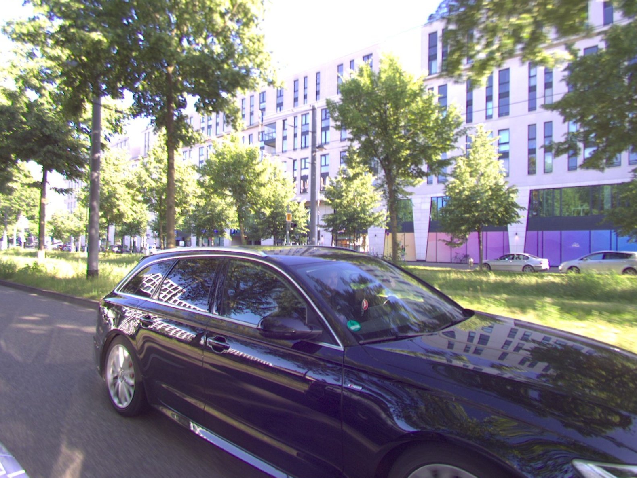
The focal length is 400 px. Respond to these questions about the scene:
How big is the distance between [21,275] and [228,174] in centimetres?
1227

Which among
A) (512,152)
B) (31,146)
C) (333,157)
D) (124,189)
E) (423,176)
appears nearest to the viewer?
(31,146)

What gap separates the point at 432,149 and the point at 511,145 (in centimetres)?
2348

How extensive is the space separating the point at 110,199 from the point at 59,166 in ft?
71.7

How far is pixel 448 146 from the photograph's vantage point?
58.0 feet

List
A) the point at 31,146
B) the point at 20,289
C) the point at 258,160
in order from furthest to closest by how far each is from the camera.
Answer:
1. the point at 258,160
2. the point at 31,146
3. the point at 20,289

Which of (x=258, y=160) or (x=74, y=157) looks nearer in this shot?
(x=74, y=157)

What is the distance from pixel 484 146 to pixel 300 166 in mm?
29396

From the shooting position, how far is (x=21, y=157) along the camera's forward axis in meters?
14.2

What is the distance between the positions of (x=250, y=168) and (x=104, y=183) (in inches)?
801

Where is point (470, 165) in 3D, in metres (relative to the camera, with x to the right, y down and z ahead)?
(10.21, -4.81, 27.53)

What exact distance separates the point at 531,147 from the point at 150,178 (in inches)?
1313

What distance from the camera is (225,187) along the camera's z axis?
2545 cm

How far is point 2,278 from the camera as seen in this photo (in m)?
14.2

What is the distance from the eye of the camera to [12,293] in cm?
1120

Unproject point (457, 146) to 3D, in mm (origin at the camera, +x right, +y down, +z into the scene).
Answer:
(6007, -3912, 17701)

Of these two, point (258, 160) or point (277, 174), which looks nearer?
point (258, 160)

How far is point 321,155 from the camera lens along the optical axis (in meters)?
50.9

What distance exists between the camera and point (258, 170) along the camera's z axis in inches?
987

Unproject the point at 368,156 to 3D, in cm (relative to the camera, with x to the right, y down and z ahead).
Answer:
(250, -404, 2032)

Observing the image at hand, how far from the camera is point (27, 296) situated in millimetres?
10543

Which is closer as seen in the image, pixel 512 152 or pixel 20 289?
pixel 20 289

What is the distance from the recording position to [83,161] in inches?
604
